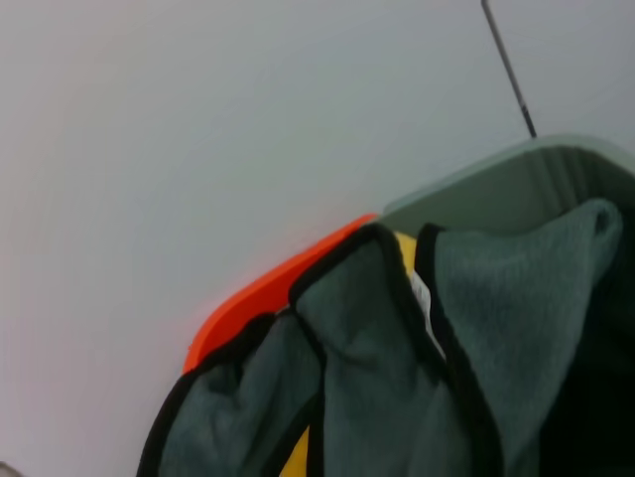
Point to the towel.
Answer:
(397,397)

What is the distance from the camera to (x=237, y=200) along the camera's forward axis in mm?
379

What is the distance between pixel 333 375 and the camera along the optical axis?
0.308 meters

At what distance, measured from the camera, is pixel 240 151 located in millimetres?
375

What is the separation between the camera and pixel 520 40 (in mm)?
396
